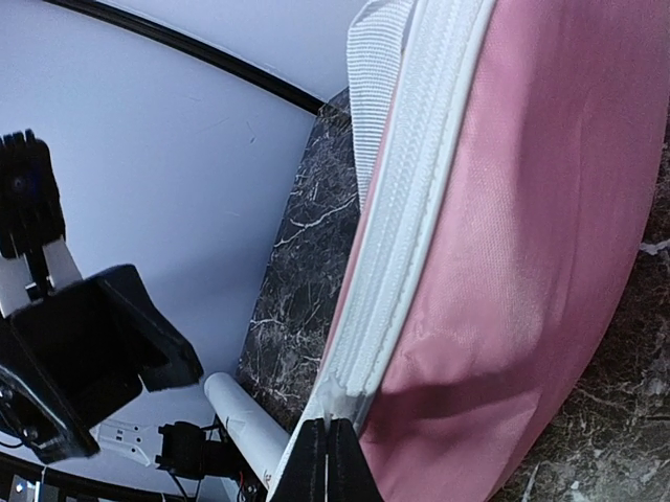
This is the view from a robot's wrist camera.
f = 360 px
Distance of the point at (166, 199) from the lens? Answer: I'd say 27.2 inches.
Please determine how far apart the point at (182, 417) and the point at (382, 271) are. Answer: approx 30.0 inches
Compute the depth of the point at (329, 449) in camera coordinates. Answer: The depth is 3.0 inches.
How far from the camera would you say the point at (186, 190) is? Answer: That's 27.9 inches.
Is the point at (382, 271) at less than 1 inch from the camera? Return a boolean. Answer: False
